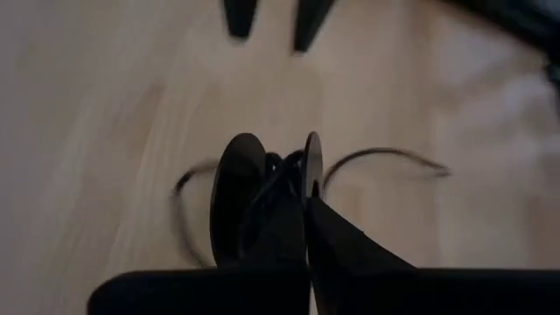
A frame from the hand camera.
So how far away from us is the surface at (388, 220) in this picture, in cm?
Approximately 23.6 cm.
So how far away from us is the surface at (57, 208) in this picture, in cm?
Approximately 15.7 cm.
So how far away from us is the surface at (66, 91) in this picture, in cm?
Approximately 17.5 cm.
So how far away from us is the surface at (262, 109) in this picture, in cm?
Approximately 22.3 cm.
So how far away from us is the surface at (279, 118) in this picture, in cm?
Approximately 22.6 cm.
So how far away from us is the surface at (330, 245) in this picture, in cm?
Approximately 7.1 cm.
